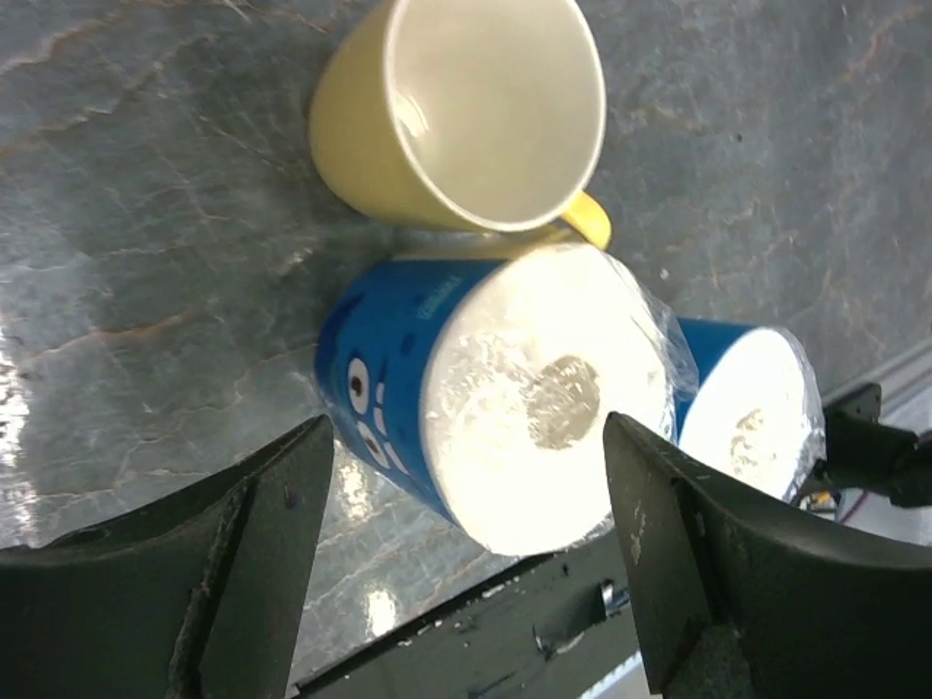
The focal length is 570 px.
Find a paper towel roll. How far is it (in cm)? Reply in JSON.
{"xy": [551, 345], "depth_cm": 19.1}
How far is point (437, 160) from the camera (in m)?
0.256
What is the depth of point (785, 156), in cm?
43.5
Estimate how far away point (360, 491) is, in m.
0.276
